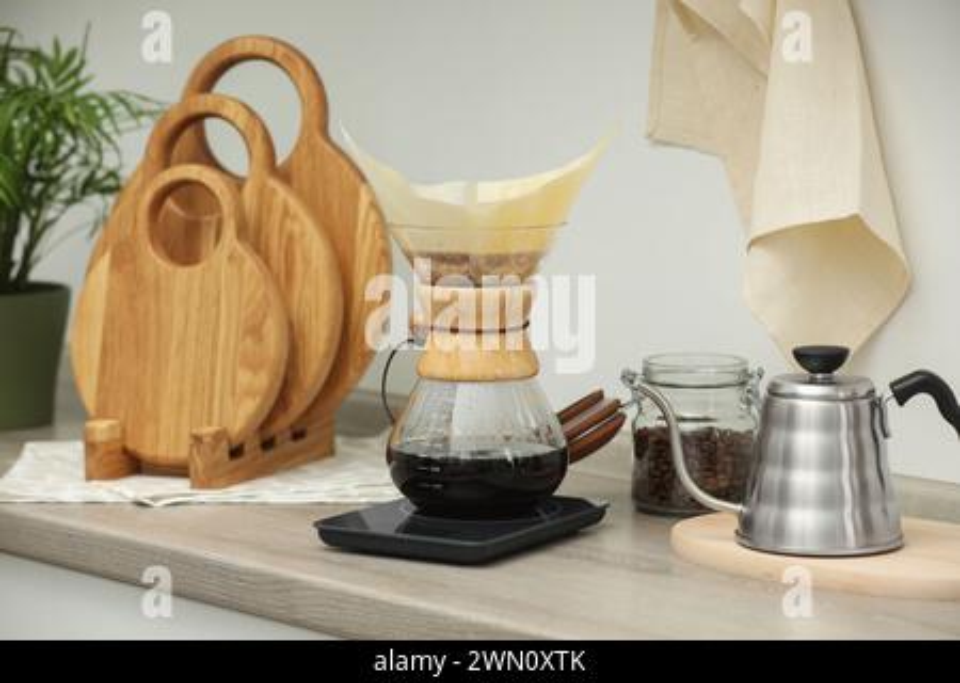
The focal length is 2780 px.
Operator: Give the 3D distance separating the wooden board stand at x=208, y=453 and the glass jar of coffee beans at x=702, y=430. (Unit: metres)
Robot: 0.388 metres.
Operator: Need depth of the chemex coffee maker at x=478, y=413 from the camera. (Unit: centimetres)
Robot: 197.3 centimetres.
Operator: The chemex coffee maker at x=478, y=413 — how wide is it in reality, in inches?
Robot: 6.1 inches.
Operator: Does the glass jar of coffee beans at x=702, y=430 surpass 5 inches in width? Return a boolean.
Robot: False
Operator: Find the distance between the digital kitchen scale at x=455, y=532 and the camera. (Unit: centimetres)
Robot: 193.8 centimetres.
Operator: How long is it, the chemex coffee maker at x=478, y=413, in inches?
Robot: 9.3 inches.
